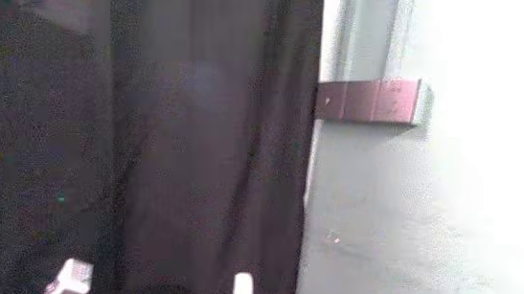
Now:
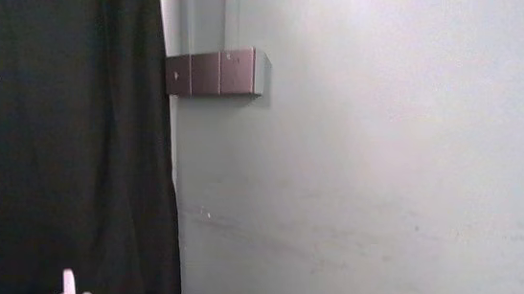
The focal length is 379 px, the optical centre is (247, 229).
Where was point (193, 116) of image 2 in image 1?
[337, 140]
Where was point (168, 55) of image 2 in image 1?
[321, 80]
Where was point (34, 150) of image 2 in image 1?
[190, 158]
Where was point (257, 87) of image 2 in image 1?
[415, 118]
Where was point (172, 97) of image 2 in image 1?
[318, 120]
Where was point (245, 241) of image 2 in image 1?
[373, 273]
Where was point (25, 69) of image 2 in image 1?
[196, 86]
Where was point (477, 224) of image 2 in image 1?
out of view
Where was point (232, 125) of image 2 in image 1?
[378, 154]
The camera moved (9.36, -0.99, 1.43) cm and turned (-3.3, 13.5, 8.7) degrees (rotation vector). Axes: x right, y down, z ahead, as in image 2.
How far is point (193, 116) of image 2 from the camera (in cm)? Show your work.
Same point in image 1: (337, 140)
Lens distortion: small
With the camera's turn undone = (337, 140) rotated by (3.3, -13.5, -8.7) degrees = (231, 113)
Parallax in x = 231 − 193 = 38 px
Pixels from centre = 231 − 247 = -16 px
Depth = (focal length × move right − pixels from centre × move ahead) / parallax = (379 × 9.36 − (-16) × 1.43) / 38 = (3547.44 − (-22.88)) / 38 = 3570.32 / 38 = 94.0 cm
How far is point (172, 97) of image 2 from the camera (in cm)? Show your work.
Same point in image 1: (318, 120)
Lens distortion: small
With the camera's turn undone = (318, 120) rotated by (3.3, -13.5, -8.7) degrees = (210, 94)
Parallax in x = 210 − 172 = 38 px
Pixels from centre = 210 − 247 = -37 px
Depth = (focal length × move right − pixels from centre × move ahead) / parallax = (379 × 9.36 − (-37) × 1.43) / 38 = (3547.44 − (-52.91)) / 38 = 3600.35 / 38 = 94.7 cm
